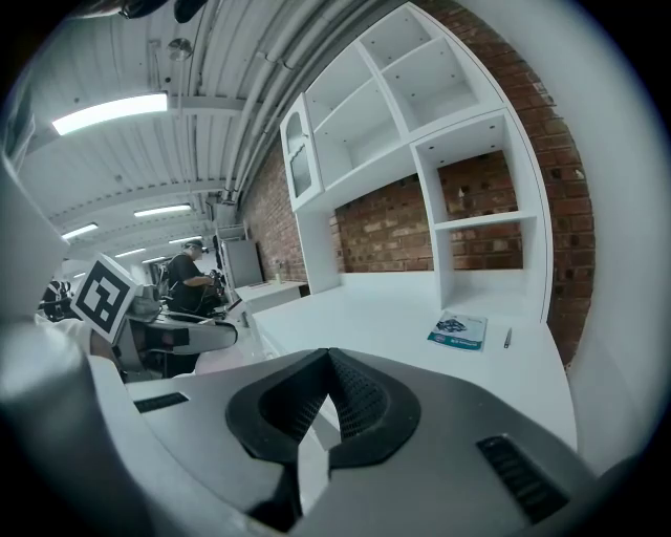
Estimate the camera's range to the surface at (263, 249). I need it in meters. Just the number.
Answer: 2.45
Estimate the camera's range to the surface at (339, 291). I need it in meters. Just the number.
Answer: 0.91
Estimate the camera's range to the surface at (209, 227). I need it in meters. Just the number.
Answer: 3.95
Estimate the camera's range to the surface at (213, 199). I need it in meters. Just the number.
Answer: 2.99
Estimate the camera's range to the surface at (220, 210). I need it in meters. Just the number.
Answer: 3.31
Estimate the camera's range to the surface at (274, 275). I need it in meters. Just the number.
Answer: 2.30
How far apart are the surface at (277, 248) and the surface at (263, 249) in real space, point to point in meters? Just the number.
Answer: 0.60
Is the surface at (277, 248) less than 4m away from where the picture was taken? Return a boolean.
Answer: true
